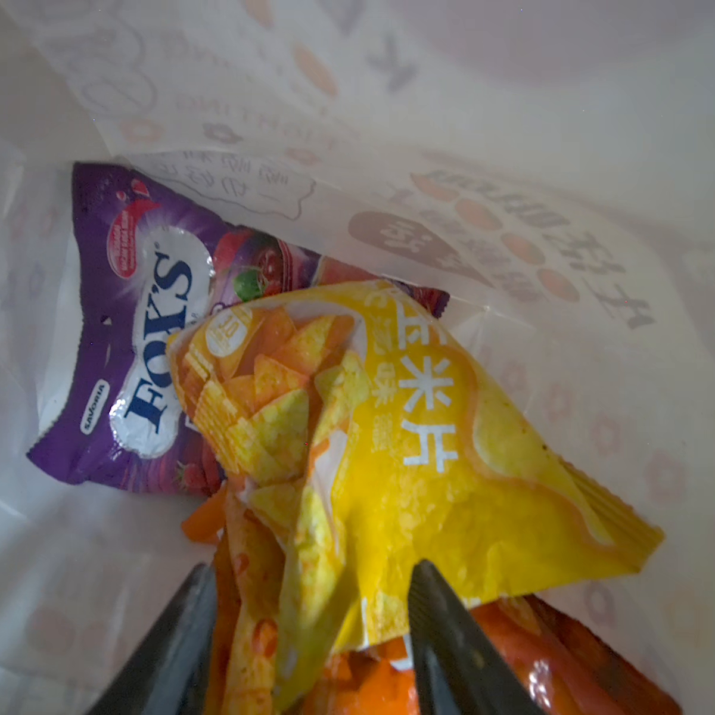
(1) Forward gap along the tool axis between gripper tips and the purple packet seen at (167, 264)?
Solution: About 9cm.
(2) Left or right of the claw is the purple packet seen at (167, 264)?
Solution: Left.
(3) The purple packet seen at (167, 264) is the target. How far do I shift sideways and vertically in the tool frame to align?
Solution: Left 5cm and up 5cm.
